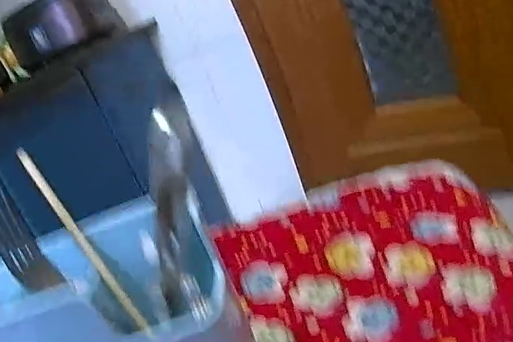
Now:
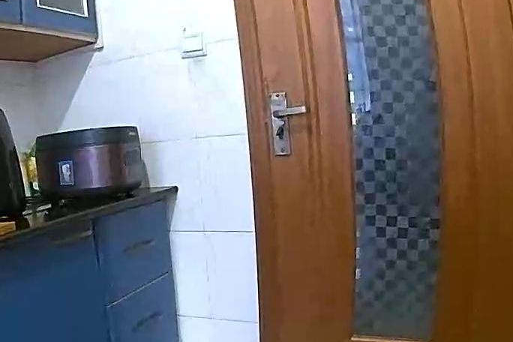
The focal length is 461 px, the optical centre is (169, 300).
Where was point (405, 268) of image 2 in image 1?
[406, 30]
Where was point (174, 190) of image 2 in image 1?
[153, 24]
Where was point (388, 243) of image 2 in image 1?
[381, 10]
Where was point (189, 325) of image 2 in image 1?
[213, 150]
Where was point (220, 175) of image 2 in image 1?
out of view
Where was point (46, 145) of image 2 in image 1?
[12, 24]
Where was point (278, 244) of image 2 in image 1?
[272, 39]
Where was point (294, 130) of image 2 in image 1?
out of view
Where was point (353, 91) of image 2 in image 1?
out of view
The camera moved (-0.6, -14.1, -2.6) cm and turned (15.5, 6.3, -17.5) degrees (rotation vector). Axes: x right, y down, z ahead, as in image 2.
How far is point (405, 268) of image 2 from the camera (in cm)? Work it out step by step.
Match in image 1: (406, 30)
Lens distortion: too large to triangulate
Depth by eye ≈ 120.0 cm
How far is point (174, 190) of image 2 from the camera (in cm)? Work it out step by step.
Match in image 1: (153, 24)
Lens distortion: too large to triangulate
Depth by eye ≈ 146.3 cm
